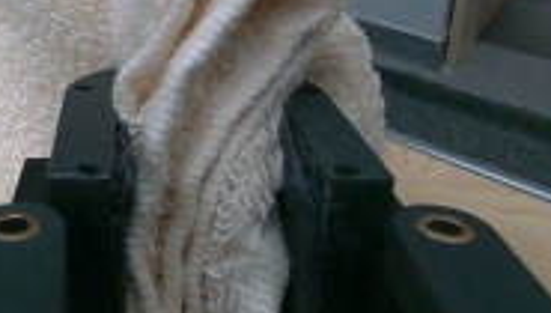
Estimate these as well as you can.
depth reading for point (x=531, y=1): 174.5 centimeters.
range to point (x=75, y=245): 7.6 centimeters.
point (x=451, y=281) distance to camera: 6.7 centimeters.
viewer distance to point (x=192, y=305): 8.9 centimeters.
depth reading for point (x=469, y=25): 154.3 centimeters.
